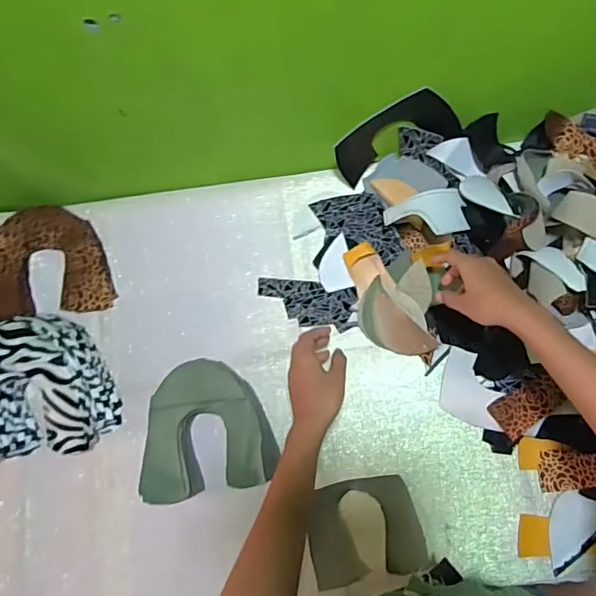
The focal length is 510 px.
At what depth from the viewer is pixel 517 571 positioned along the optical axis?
566mm

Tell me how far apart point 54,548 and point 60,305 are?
12.24 inches

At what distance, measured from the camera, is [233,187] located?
2.544 ft

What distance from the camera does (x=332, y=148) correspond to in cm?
68.1

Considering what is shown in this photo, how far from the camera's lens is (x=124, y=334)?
29.53 inches

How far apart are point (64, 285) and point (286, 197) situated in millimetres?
328

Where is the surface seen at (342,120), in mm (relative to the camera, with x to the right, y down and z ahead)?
(62, -228, 669)

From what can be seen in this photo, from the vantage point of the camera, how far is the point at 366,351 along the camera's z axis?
0.680 meters

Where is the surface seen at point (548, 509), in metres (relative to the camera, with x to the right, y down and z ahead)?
(0.316, 0.267, 0.584)

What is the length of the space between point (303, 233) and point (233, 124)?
18.4cm

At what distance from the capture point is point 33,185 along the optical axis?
762 millimetres

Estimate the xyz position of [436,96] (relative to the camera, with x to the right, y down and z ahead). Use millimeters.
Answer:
(177, -251, 630)

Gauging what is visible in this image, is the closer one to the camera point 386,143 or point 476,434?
point 476,434

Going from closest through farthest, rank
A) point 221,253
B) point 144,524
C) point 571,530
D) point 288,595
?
point 288,595 < point 571,530 < point 144,524 < point 221,253

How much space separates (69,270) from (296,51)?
423mm

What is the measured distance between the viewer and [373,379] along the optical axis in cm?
66.9

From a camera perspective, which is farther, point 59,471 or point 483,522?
point 59,471

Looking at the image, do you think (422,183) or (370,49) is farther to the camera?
(422,183)

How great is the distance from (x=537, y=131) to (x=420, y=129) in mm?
186

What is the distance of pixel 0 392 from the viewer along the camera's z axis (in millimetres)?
698

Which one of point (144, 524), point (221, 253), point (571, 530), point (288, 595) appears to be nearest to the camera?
point (288, 595)

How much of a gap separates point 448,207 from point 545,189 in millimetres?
140

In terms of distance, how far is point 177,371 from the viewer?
66.0cm
